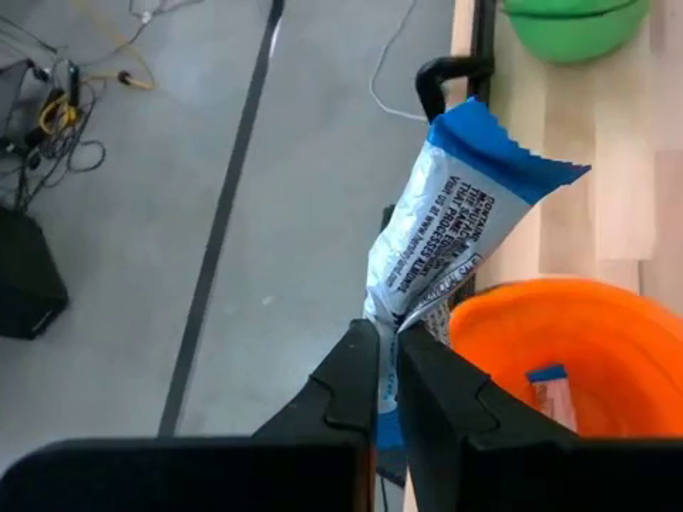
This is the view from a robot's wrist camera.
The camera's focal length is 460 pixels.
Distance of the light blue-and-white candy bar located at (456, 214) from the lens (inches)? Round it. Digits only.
4
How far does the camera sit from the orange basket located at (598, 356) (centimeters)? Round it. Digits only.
32
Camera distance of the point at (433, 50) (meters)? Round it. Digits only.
1.56
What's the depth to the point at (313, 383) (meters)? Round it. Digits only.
0.07
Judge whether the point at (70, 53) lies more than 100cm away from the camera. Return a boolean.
true
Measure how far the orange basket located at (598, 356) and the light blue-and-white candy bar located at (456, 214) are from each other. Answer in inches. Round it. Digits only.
11
